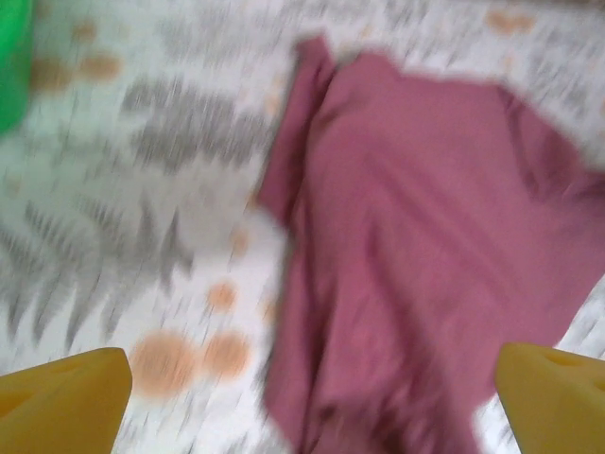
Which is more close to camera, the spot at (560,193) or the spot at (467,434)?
the spot at (467,434)
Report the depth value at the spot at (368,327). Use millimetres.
268 mm
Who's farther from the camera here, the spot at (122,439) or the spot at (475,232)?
the spot at (475,232)
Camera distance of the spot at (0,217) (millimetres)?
242 mm
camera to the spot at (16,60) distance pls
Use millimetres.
214 mm
